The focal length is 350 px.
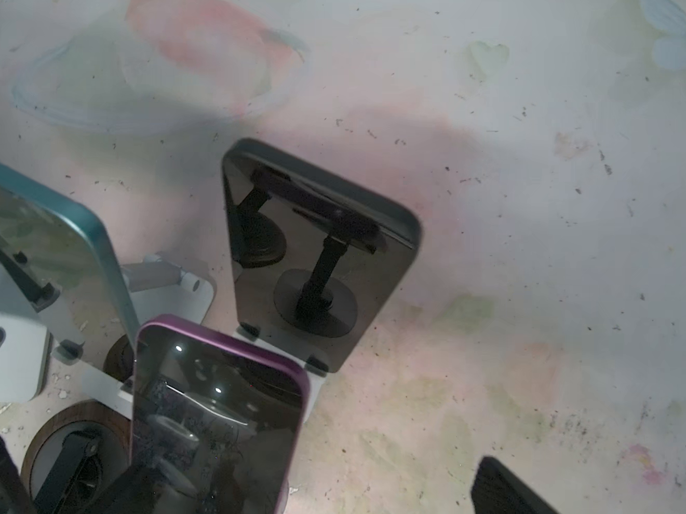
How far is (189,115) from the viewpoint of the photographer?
1.017 ft

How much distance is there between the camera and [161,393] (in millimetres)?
131

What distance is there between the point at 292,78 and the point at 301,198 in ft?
0.834

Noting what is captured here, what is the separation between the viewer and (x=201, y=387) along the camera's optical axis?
0.127m

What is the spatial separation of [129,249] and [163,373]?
7.47 inches

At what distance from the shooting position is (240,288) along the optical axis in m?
0.180

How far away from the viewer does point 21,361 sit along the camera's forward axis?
242 mm

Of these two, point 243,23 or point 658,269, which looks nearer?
point 658,269

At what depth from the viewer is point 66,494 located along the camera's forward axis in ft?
0.671

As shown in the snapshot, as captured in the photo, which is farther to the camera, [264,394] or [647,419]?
[647,419]

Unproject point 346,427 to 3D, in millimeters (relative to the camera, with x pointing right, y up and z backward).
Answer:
(2, -120, -258)

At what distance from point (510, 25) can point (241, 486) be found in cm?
41.2

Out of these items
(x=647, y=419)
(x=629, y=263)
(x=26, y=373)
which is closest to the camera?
(x=26, y=373)

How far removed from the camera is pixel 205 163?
11.82 inches

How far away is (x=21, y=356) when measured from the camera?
24.3 centimetres

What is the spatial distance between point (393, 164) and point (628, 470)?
27.6cm

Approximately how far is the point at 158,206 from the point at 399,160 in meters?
0.209

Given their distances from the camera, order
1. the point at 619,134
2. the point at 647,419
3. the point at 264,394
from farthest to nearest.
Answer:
the point at 619,134, the point at 647,419, the point at 264,394

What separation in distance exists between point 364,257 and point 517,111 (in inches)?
11.03

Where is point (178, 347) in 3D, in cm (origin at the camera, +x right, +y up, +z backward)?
(-6.2, -3.2, -12.4)

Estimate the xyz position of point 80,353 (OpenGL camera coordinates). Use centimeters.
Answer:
(-17.2, -6.0, -21.0)

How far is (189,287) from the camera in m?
0.251

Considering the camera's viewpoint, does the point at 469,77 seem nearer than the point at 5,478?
No
